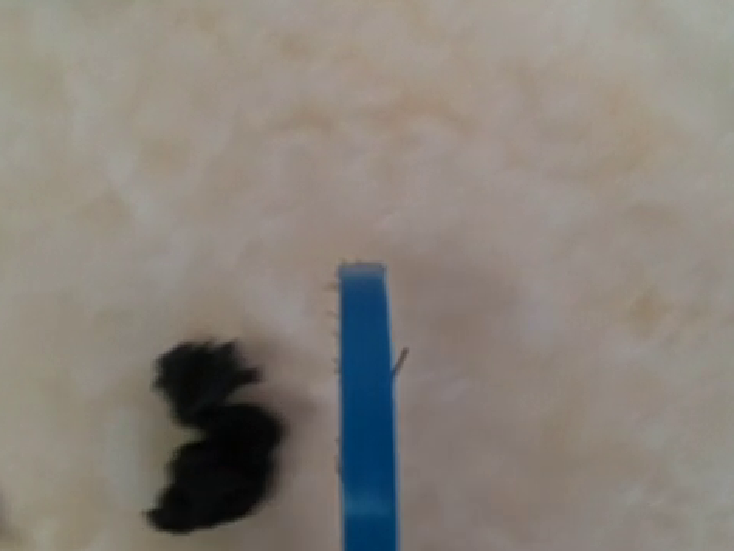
Could you tell me how far apart pixel (x=621, y=82) and pixel (x=567, y=297) really are? 9.8 cm
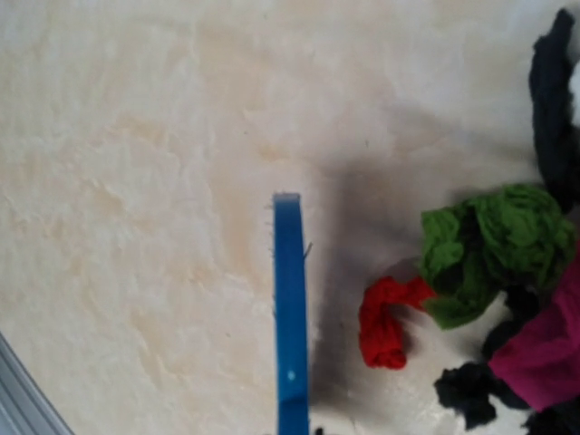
Could you tell me how far apart pixel (x=425, y=302) and pixel (x=36, y=257) really are? 31.1 cm
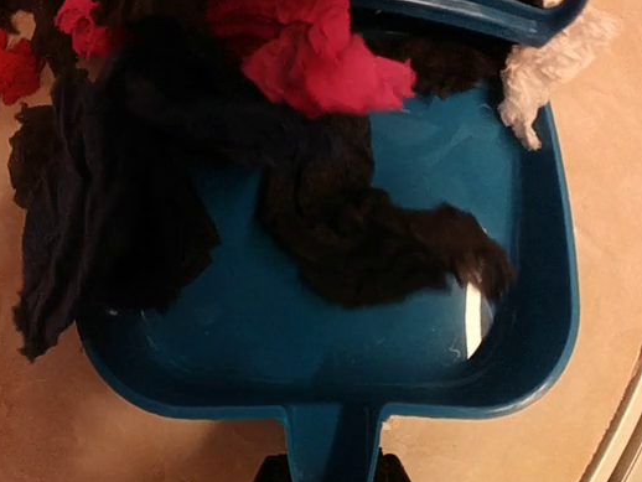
Could you tell me how far apart pixel (x=1, y=143) and pixel (x=635, y=455) really are? 24.4 cm
